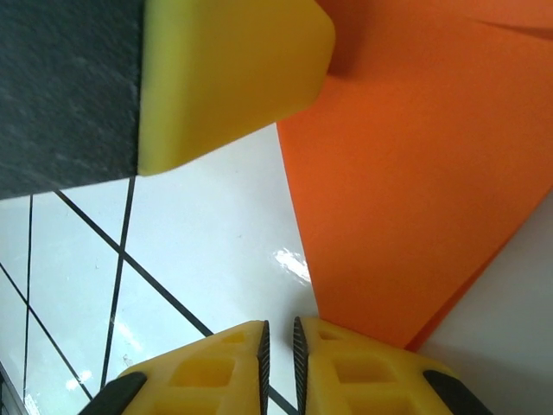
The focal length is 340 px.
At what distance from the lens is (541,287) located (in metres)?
0.061

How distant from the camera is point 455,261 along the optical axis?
6.8 cm

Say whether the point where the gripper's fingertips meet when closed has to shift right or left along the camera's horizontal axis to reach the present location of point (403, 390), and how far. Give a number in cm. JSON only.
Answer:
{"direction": "right", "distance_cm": 1.9}

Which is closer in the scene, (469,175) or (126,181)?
(469,175)

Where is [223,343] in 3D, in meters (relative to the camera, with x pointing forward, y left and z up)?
(0.075, 0.012, -0.029)

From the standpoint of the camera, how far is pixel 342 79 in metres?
0.077

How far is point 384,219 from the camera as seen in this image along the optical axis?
0.248ft

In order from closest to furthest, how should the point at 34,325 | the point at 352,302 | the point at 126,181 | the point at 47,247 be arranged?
1. the point at 352,302
2. the point at 126,181
3. the point at 47,247
4. the point at 34,325

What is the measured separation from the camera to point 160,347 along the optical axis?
0.138 metres

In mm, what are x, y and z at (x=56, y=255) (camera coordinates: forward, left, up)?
(192, 124, -25)

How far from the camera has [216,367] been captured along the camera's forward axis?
0.070m

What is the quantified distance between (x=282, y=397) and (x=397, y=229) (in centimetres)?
6.4

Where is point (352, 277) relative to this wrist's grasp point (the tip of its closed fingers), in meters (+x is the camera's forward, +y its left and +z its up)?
(-0.011, -0.016, 0.018)

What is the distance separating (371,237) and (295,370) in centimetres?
4.5

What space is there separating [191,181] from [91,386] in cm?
14.8

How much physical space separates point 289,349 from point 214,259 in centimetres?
3.6

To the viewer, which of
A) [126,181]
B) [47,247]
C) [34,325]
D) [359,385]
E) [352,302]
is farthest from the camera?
[34,325]

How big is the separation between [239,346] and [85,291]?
13.6 centimetres

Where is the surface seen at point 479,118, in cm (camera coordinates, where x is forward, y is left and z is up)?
(6.2, -3.7, 1.7)

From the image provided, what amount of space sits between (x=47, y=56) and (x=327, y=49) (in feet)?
0.142

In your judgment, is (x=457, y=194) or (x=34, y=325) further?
(x=34, y=325)

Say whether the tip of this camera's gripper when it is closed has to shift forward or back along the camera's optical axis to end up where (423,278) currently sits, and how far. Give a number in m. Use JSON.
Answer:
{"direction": "back", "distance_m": 0.021}

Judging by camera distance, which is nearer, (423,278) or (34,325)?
(423,278)

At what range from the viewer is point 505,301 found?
0.064m

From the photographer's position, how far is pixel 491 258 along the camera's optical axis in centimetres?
6.4

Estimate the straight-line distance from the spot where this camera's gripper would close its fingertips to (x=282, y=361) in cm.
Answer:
1.2

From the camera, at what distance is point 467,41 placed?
6.2cm
